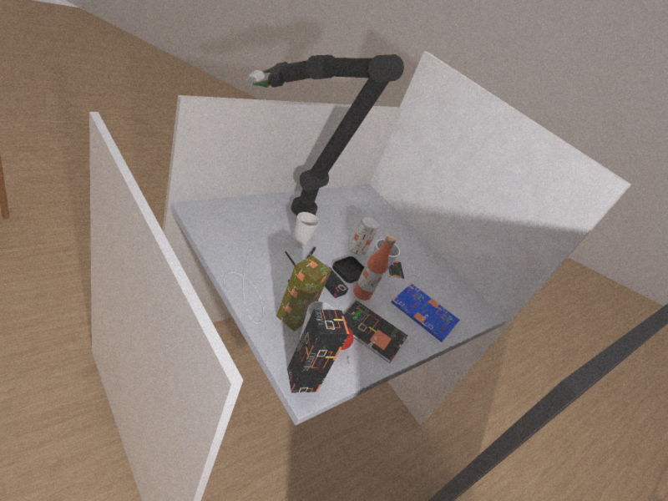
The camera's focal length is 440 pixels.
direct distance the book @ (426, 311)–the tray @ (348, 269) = 0.3m
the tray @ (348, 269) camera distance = 1.5m
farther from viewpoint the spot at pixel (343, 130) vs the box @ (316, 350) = the spot at pixel (343, 130)
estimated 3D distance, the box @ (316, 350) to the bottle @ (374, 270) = 0.4m
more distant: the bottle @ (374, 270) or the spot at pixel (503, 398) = the spot at pixel (503, 398)
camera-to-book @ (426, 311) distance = 1.4m
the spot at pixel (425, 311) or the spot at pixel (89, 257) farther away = the spot at pixel (89, 257)
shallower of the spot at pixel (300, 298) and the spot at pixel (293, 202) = the spot at pixel (300, 298)
